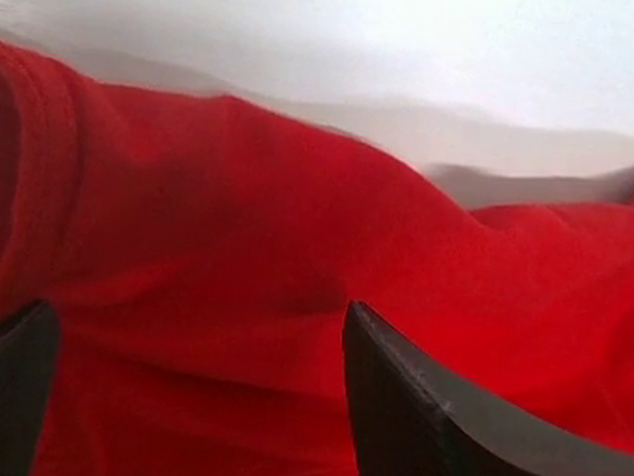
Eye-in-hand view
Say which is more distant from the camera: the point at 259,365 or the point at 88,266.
the point at 259,365

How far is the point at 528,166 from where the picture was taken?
20.6 cm

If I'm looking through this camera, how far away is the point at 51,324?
13.8 cm

